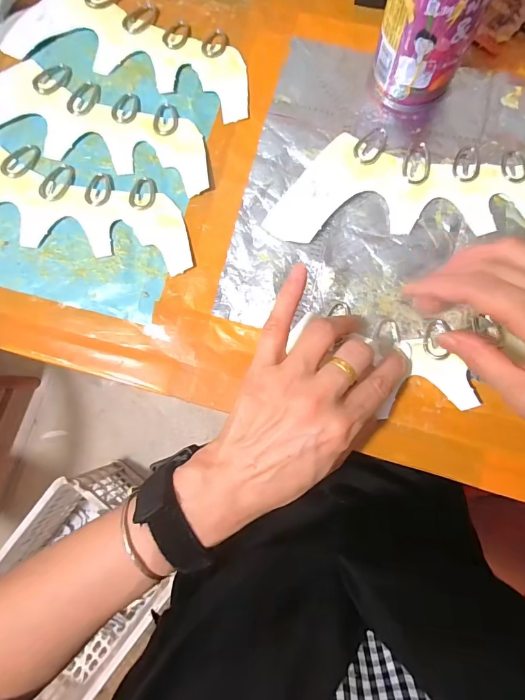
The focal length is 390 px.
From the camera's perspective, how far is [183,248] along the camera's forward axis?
29.9cm

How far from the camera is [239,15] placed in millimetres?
320

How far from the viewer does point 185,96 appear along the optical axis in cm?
31.4

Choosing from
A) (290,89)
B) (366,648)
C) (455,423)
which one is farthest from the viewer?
(290,89)

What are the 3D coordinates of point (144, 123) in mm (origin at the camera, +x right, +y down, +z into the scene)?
(-95, -183, 313)

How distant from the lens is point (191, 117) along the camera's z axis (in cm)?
31.1

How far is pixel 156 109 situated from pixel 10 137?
0.12 meters

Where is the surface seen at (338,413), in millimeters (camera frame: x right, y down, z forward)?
(43, 36, 221)

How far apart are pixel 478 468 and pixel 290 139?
0.930ft

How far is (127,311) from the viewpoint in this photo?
11.85 inches

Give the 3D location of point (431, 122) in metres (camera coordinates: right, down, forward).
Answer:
(0.134, -0.179, 0.296)

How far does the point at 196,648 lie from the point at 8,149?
385 mm

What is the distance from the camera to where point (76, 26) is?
1.066 ft

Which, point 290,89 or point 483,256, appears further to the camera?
point 290,89

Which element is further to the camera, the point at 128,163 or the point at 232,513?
the point at 128,163

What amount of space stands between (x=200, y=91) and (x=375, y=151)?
151mm

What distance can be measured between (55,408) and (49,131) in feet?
2.87

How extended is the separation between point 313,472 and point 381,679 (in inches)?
4.02

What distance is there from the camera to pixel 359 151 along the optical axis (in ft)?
0.96

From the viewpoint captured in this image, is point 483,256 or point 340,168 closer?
point 483,256

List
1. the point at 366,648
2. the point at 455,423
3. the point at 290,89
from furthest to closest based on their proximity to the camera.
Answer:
the point at 290,89
the point at 455,423
the point at 366,648

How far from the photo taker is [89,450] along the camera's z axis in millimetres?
993

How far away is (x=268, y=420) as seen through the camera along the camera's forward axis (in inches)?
9.08
